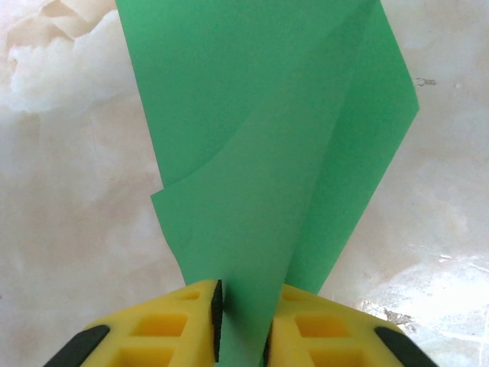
The TCP must translate sideways to align with the paper seen at 254,87, by 0.4 cm right.
Projected onto the approach axis, the distance from the fingertips to the paper seen at 254,87 comes to 4.6 cm.
